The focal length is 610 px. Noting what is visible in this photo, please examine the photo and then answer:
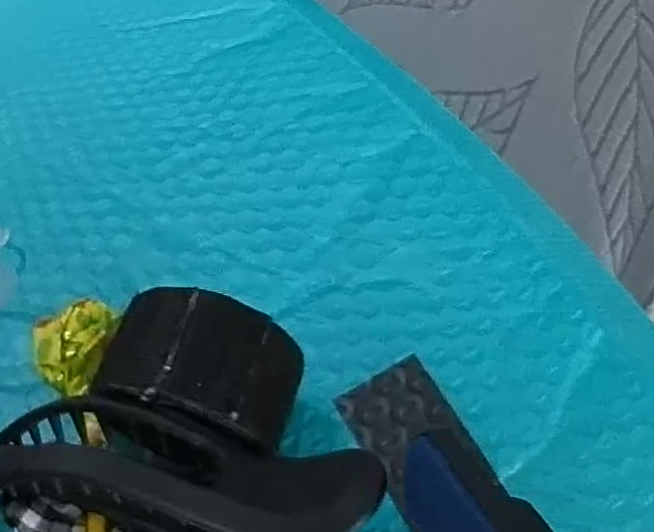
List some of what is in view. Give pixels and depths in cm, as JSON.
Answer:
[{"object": "yellow-green wrapped lollipop", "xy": [77, 335], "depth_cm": 13.7}]

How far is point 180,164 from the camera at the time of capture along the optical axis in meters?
0.198

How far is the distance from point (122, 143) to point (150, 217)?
3.8 cm

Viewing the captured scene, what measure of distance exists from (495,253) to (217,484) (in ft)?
0.341

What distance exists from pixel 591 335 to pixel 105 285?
0.454ft

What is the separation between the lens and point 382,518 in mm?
134

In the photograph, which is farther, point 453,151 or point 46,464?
point 453,151

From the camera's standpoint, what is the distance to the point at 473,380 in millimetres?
152

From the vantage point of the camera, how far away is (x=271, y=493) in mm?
107

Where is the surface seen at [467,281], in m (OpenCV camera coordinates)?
(0.039, 0.004, 0.167)

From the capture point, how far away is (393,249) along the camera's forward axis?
0.175m

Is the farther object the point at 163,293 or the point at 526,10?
the point at 526,10

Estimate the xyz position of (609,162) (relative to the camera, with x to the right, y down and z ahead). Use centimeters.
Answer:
(15.0, -5.0, 29.2)

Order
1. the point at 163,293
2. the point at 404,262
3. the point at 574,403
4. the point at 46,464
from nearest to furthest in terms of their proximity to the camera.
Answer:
the point at 46,464 → the point at 163,293 → the point at 574,403 → the point at 404,262

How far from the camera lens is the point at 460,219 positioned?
7.01 inches

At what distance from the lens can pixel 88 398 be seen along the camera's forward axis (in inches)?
4.36

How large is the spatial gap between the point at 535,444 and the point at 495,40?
252mm

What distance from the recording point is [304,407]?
15.0cm
